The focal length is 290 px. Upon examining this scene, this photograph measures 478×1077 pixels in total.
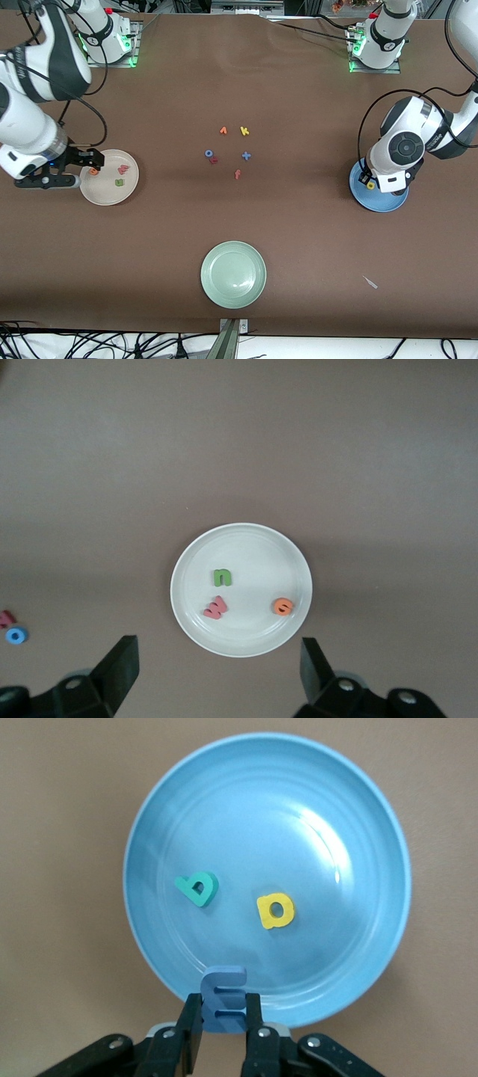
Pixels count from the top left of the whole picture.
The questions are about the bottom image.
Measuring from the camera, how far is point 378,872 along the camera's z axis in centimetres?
18.4

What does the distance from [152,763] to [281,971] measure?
192 mm

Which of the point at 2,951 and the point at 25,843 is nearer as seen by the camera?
the point at 25,843

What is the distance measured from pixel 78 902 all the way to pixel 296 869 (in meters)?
0.204

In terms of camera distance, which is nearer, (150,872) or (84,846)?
(150,872)

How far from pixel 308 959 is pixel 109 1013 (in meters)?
0.200

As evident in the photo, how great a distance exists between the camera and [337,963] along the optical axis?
0.650 ft

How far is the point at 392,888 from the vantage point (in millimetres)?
176

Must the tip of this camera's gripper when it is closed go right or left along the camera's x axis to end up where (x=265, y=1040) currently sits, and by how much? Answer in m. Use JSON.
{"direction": "right", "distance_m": 0.020}

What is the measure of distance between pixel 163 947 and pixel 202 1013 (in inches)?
3.61

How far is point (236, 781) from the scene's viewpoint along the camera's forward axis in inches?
7.97

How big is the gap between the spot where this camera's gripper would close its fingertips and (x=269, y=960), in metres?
0.063

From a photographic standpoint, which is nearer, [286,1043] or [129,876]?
[286,1043]

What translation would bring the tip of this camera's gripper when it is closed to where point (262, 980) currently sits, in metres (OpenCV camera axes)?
(0.026, -0.003, 0.053)

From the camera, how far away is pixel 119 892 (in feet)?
0.839

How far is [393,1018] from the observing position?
0.668 feet

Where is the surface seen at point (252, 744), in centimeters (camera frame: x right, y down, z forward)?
(0.7, -10.1, 18.4)

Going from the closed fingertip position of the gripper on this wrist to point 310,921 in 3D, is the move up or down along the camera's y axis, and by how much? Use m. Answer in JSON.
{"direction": "up", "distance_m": 0.048}

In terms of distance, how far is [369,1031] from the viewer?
0.686ft

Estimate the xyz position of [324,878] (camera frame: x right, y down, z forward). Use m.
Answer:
(0.057, -0.015, 0.199)

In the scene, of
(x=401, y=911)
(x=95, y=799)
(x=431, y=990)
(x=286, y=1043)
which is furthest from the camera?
(x=95, y=799)

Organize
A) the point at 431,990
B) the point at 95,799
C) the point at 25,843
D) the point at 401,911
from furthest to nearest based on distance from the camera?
1. the point at 25,843
2. the point at 95,799
3. the point at 431,990
4. the point at 401,911

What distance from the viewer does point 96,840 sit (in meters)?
0.256

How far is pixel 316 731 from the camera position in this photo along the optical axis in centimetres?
19.5

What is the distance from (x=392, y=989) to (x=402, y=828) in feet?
0.362

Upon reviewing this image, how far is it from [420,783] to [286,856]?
96 mm

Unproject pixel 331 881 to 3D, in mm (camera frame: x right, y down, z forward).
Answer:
(62, -13, 198)
